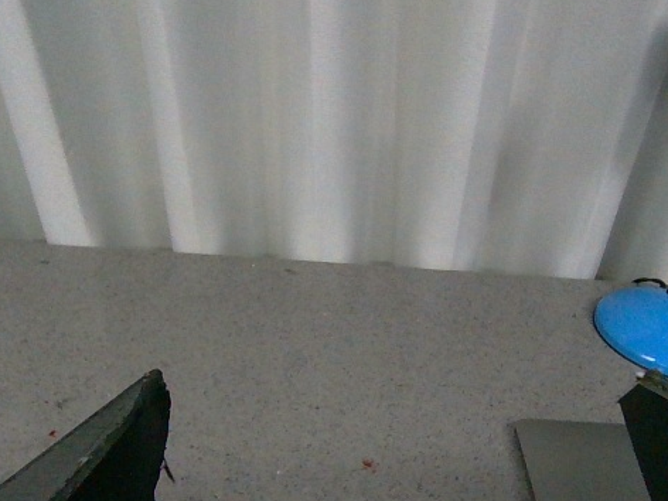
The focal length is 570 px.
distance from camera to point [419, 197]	622 millimeters.
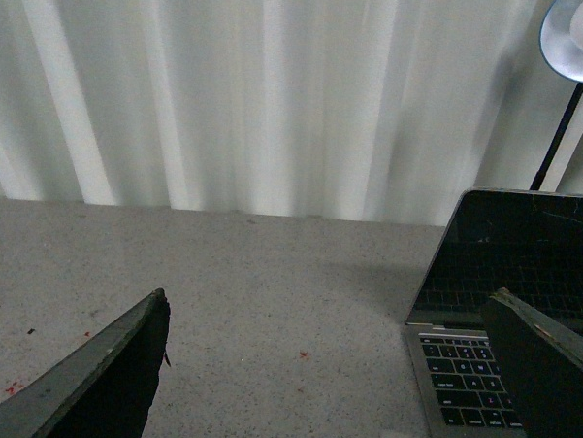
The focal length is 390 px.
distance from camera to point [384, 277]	536 millimeters.
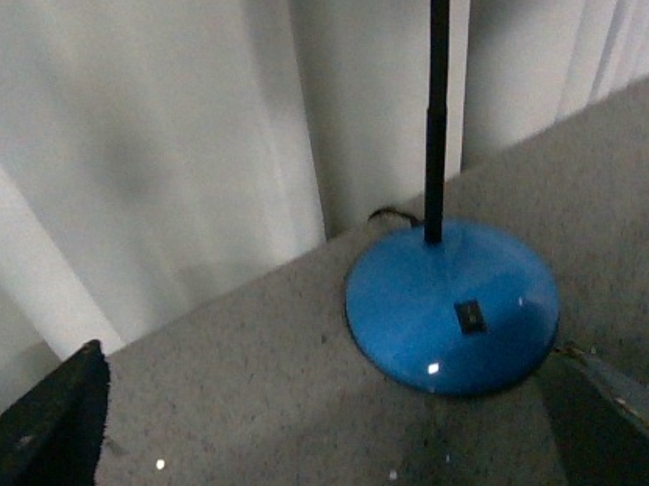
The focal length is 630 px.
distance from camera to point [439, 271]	421 millimeters.
